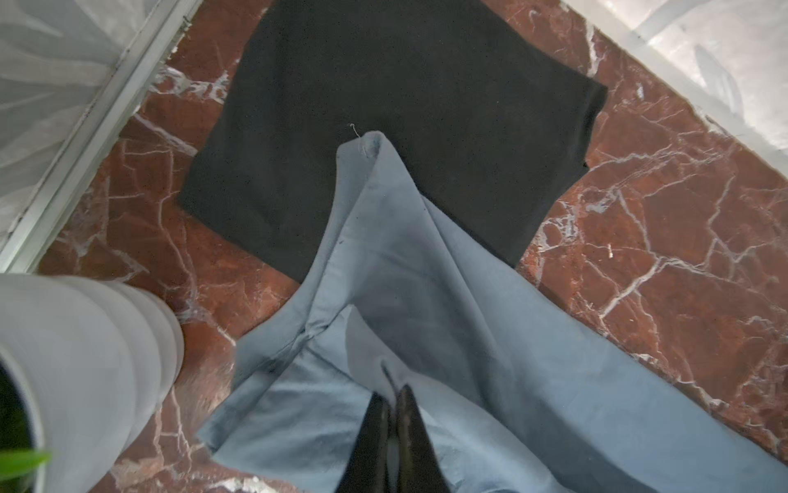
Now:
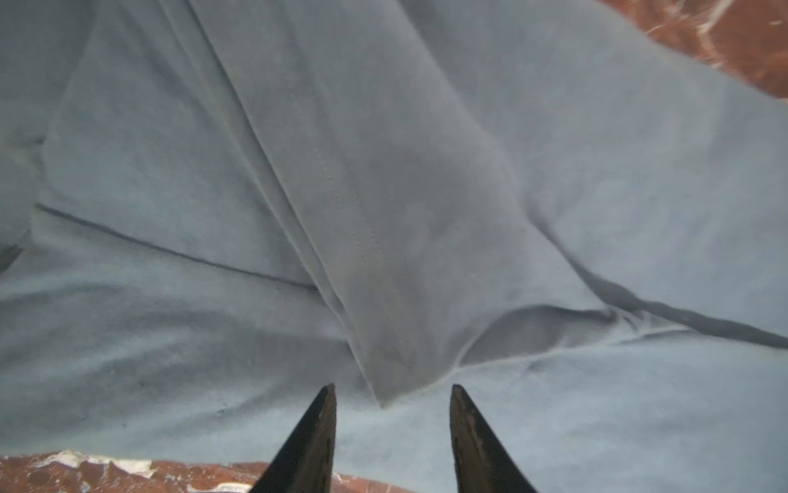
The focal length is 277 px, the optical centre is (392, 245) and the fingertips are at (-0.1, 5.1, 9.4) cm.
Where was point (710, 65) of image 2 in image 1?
[604, 333]
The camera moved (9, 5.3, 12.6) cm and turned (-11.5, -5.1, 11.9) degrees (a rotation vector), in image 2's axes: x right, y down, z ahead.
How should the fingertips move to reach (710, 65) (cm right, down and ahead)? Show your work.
Match in image 1: (604, 333)
Lens distortion: small, but non-square pixels can throw off triangulation
Depth by eye ≈ 11.5 cm
Right of the camera ≈ 13.3 cm
Down from the camera ≈ -7.0 cm
From the fingertips = (right, down, depth) − fingertips = (13.3, -7.0, 11.5) − (-0.1, 5.1, 9.4) = (13.4, -12.1, 2.1) cm
Is that point where the fingertips would close? no
